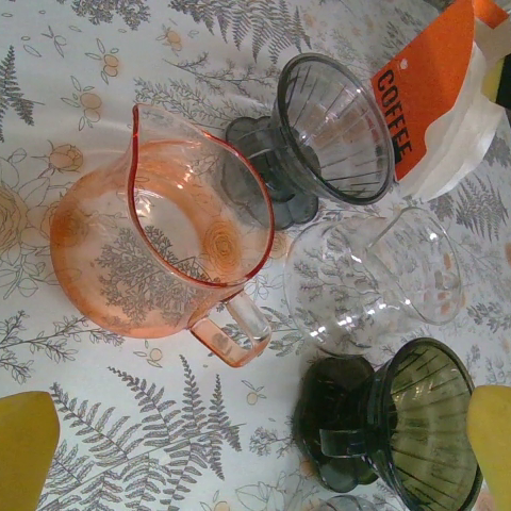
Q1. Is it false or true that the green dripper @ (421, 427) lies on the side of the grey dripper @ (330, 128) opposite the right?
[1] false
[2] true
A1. 1

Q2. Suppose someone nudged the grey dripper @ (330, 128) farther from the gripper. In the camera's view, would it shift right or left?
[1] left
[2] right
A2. 2

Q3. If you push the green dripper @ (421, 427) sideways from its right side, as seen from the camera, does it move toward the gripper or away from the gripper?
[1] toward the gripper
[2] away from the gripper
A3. 1

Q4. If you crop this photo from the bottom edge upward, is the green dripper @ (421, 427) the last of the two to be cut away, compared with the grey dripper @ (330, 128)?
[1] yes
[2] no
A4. 2

